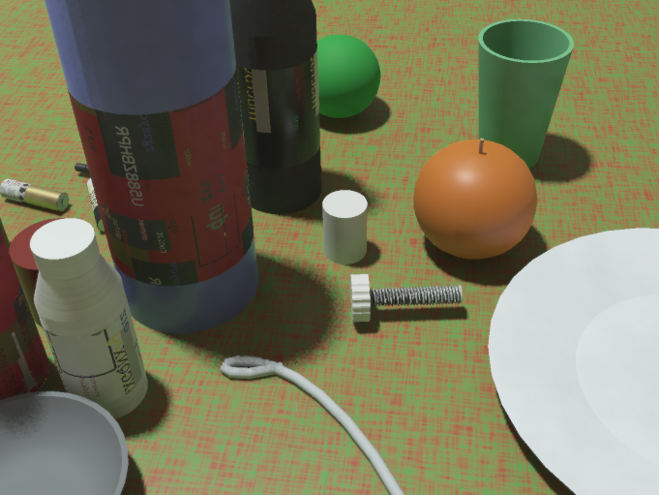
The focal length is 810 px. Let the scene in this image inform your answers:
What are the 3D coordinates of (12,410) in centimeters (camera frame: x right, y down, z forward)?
(-16.6, 8.5, 42.4)

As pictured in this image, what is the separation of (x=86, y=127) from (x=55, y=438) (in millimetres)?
163

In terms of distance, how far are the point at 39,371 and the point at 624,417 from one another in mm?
322

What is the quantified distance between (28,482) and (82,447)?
31 mm

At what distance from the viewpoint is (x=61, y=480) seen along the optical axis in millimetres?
413

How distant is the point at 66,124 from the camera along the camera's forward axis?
0.67m

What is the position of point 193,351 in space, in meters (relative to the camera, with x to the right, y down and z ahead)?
(-0.081, 0.062, 0.482)

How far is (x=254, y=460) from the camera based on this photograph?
0.42 meters

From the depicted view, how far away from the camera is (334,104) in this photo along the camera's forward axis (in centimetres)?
63.6

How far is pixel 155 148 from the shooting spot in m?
0.40

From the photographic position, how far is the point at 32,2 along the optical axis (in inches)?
33.59

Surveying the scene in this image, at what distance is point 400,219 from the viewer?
1.871ft

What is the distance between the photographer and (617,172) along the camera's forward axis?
1.990 ft

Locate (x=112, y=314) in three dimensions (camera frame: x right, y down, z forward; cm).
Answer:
(-10.8, 3.3, 40.4)

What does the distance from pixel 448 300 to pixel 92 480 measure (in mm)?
225

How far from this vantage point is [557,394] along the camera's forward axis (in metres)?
0.44

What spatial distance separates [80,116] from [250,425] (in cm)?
18.5
